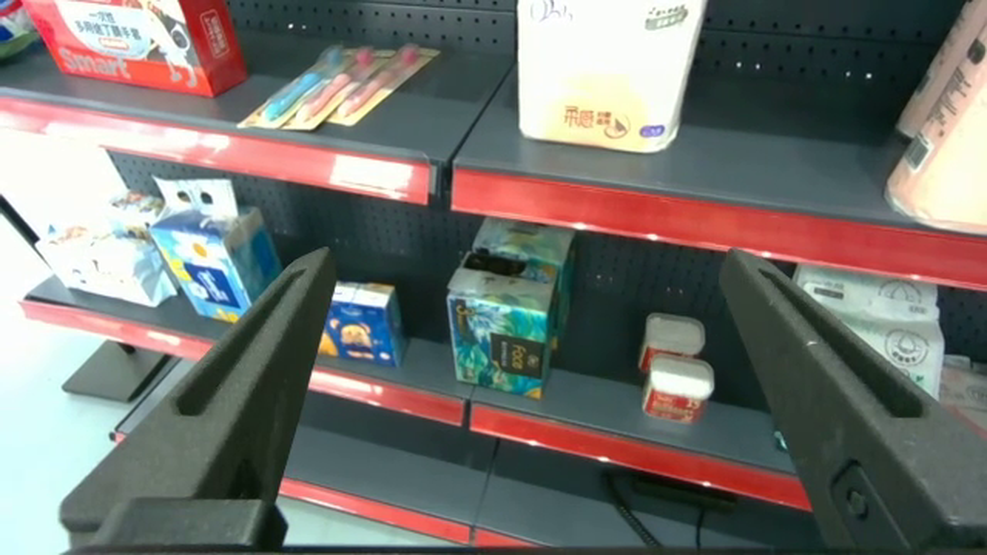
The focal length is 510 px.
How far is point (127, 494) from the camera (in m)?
0.066
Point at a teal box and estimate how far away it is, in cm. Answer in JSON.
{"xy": [218, 248], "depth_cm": 71.1}
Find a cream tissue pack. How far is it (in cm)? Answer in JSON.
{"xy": [605, 51], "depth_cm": 44.2}
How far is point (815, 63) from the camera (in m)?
0.592
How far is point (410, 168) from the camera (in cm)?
48.6
